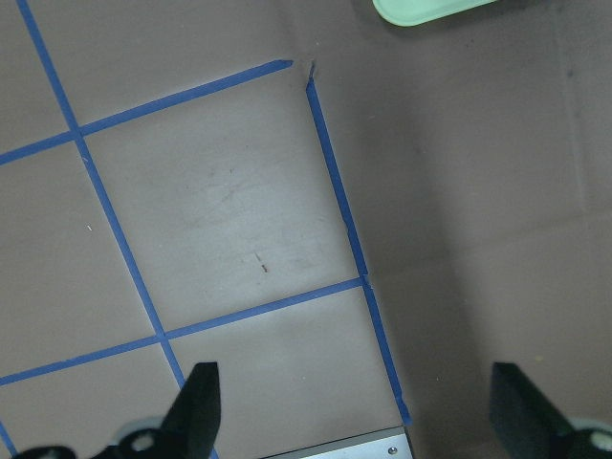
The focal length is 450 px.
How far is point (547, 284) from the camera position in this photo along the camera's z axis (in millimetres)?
490

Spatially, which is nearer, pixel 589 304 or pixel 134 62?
pixel 134 62

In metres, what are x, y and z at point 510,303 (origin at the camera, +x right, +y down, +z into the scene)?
(0.218, 0.083, 0.496)

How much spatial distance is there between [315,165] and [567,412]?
1.375 ft

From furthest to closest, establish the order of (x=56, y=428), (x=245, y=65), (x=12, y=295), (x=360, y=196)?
(x=56, y=428)
(x=12, y=295)
(x=360, y=196)
(x=245, y=65)

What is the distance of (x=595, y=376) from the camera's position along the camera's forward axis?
0.52 m

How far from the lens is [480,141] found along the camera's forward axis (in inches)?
17.81

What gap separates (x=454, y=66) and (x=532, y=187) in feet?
0.49

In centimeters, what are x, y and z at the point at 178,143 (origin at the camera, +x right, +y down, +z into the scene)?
(-13.9, -8.8, 45.9)

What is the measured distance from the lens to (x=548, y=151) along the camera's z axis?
1.487 ft

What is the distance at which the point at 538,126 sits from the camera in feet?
1.47

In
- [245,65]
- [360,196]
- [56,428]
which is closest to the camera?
[245,65]

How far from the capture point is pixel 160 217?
0.48 meters

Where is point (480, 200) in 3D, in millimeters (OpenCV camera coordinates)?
(174, -30, 468)

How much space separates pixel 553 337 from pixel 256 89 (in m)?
0.42

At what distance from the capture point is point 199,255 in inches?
19.27

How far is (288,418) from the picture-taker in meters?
0.54

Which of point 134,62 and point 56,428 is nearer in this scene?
point 134,62

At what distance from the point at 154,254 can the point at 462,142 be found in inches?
13.68

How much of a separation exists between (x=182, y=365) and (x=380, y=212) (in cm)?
29.2

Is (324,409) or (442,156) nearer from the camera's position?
(442,156)

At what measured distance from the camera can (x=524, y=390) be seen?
0.11m
